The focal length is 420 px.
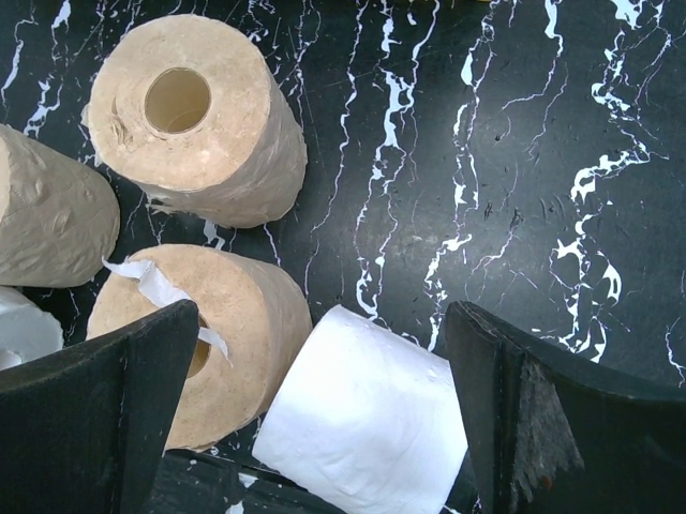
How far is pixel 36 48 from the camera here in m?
0.38

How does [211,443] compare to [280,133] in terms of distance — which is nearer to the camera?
[211,443]

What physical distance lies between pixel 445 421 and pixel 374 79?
0.26 m

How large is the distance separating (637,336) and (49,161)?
1.405 ft

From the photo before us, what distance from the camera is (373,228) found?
0.33 m

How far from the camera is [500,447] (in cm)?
10.1

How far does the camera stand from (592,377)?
7.8cm

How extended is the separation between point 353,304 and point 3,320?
0.24 meters

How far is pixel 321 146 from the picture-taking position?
33.9 cm

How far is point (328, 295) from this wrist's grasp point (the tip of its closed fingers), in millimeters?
178

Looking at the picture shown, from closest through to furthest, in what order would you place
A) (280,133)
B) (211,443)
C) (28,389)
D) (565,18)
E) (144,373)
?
1. (28,389)
2. (144,373)
3. (211,443)
4. (280,133)
5. (565,18)

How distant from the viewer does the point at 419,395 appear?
0.732 ft

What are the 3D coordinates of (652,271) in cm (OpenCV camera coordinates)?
(22.1, 0.7, 29.8)

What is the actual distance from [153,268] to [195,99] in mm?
110

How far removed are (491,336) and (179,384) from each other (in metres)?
0.09

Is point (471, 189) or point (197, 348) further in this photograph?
point (471, 189)

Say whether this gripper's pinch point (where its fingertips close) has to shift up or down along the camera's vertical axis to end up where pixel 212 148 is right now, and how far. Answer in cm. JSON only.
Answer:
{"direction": "up", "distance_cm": 8.0}

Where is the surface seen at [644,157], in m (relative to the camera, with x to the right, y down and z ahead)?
(0.221, -0.076, 0.307)

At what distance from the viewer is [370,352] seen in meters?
0.23

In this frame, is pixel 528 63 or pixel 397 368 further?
pixel 528 63

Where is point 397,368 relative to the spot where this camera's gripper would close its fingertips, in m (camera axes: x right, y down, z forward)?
(0.037, 0.042, 0.081)

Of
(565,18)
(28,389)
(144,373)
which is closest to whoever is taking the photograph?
(28,389)

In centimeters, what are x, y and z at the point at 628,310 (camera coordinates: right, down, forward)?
(20.3, 3.5, 29.8)

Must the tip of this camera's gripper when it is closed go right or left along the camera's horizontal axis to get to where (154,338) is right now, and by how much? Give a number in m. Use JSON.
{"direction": "left", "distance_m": 0.043}

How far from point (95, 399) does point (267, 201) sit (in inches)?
8.64

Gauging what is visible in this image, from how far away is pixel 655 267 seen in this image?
0.979ft

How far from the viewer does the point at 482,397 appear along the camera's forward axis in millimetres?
112
